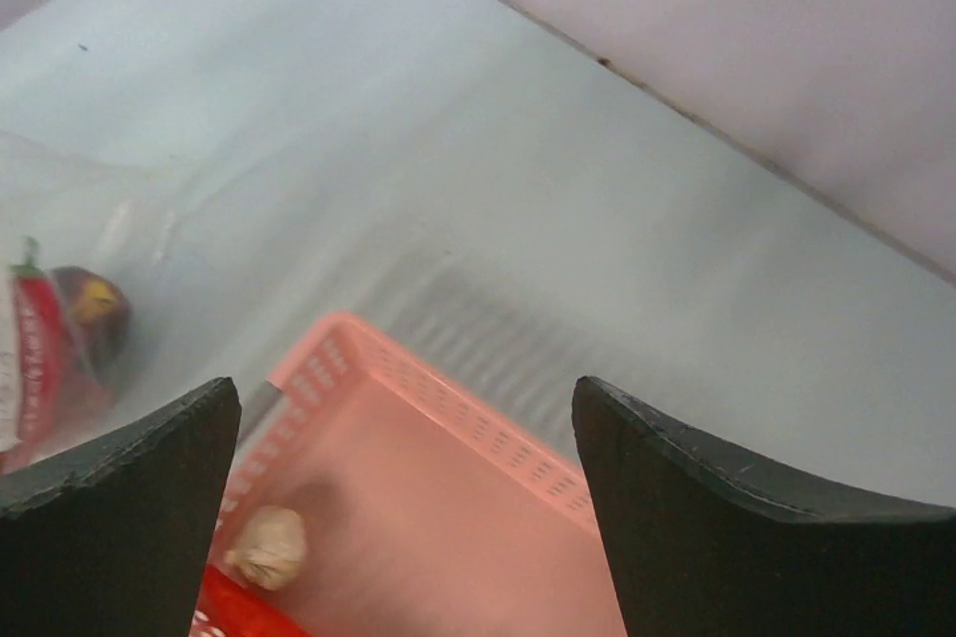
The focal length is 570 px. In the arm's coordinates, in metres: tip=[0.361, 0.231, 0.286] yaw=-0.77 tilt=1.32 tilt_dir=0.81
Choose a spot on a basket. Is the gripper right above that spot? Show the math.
Basket: pixel (442, 504)
Spot straight below the gripper: (424, 511)
Gap right in the picture ≈ 0.013 m
Gap up in the picture ≈ 0.004 m
Picture right, in the arm's axes = (cos(yaw), sin(yaw)) = (cos(-0.77), sin(-0.77)) = (0.718, -0.696)
Picture up, in the arm's axes = (-sin(yaw), cos(yaw)) = (0.696, 0.718)
Move = gap right · picture right + gap up · picture up = 0.013 · (0.718, -0.696) + 0.004 · (0.696, 0.718) = (0.012, -0.006) m
Target = tip + move = (0.361, 0.231) + (0.012, -0.006) = (0.373, 0.225) m
Distance to move = √(0.012² + (-0.006)²) = 0.013 m
Lined up (within 0.02 m)? 0.013 < 0.02, so yes
